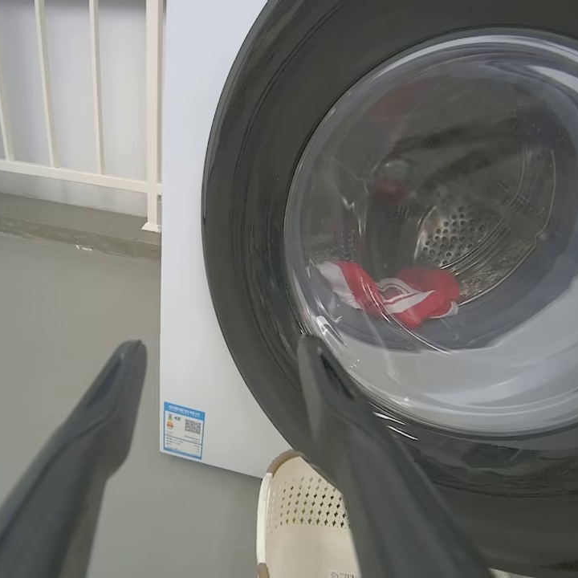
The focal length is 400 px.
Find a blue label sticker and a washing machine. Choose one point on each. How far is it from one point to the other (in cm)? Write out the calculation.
Blue label sticker: at (182, 418), depth ≈ 52.9 cm
Washing machine: at (457, 173), depth ≈ 38.1 cm
Offset in the image plane ≈ 40.8 cm
Depth offset = 52.9 - 38.1 = 14.8 cm
Total distance = √(offset in the image plane² + depth offset²) = √(40.8² + 14.8²) = 43.4 cm
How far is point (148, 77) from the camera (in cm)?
91.7
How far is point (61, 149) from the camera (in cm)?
108.5
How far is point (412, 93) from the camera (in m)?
0.339
